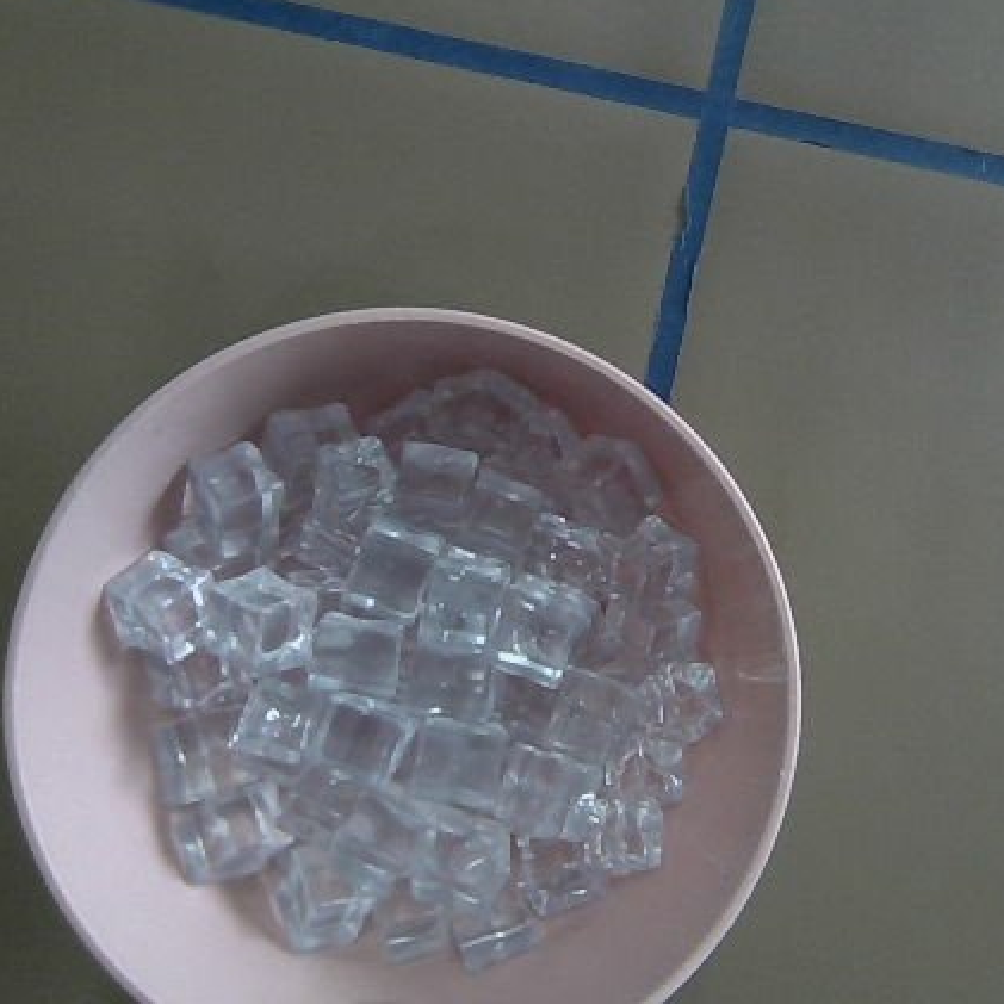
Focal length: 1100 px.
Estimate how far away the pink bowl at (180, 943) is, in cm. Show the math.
Real size ≈ 20.2 cm
Opposite edges: (8, 655), (797, 655)
Apparent size = 797 - 8 = 789 px
Distance = focal length × real size / apparent size = 1100 × 20.2 / 789 = 28.2 cm
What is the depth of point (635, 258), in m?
0.38
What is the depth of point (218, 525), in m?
0.32
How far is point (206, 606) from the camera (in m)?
0.32
